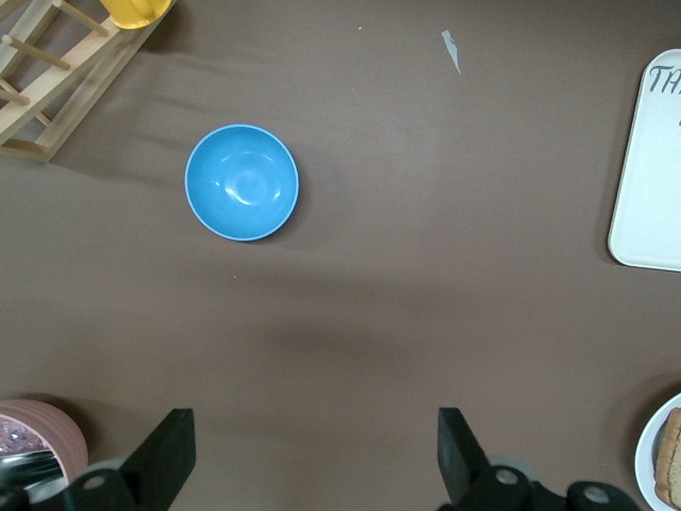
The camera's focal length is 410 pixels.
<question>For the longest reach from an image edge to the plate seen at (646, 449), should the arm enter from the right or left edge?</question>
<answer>left</answer>
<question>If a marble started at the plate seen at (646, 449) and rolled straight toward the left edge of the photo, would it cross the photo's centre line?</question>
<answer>yes</answer>
